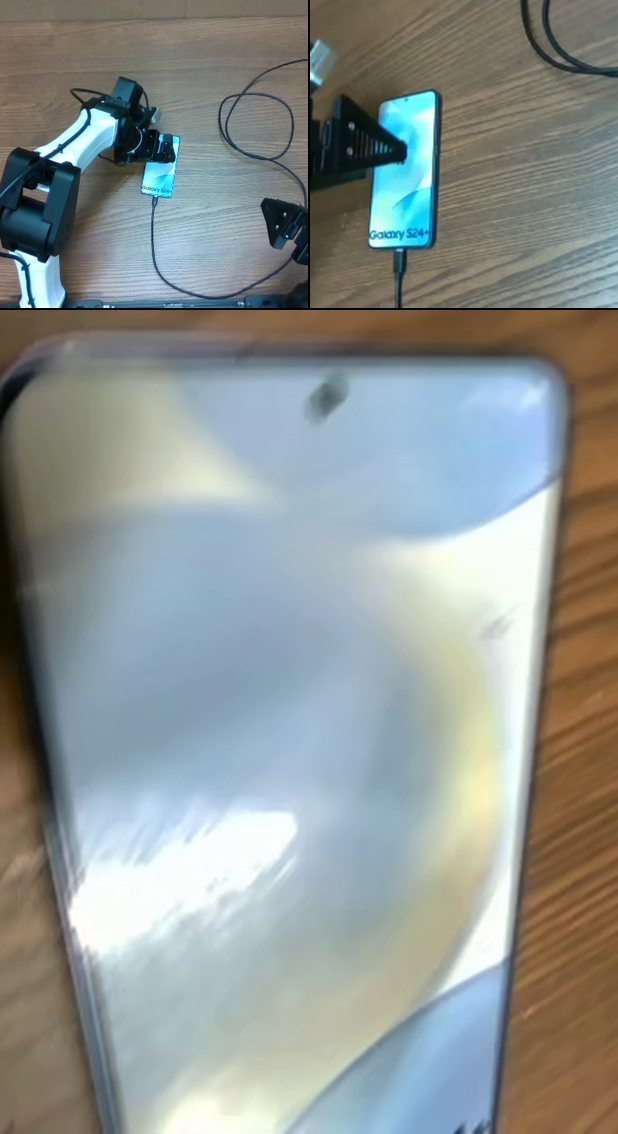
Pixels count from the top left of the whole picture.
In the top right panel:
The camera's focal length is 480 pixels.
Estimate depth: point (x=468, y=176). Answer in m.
roughly 0.451 m

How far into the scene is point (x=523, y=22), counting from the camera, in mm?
roughly 469 mm

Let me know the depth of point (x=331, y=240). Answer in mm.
roughly 508 mm

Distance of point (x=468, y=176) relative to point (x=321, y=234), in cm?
roughly 18.6 cm

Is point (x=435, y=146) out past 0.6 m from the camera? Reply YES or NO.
NO

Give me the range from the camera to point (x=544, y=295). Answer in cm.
roughly 38.6 cm

